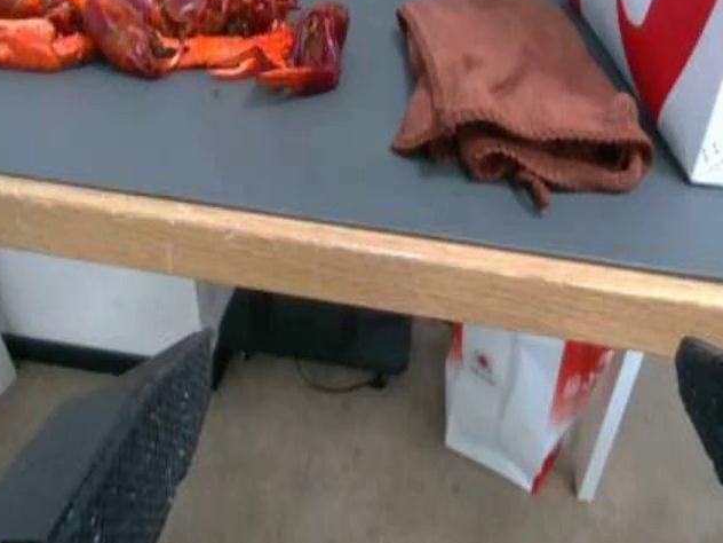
- How far is point x=521, y=8 from where the picture was taken, in millimeters? Answer in JSON.
- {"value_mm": 385}
- How far does the camera sit from point x=262, y=140, in millimeters? Answer in JSON.
- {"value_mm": 285}
- Tell me how far it is between point x=44, y=99 and point x=435, y=209. I need it in millimeters. Answer in JSON.
- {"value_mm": 214}
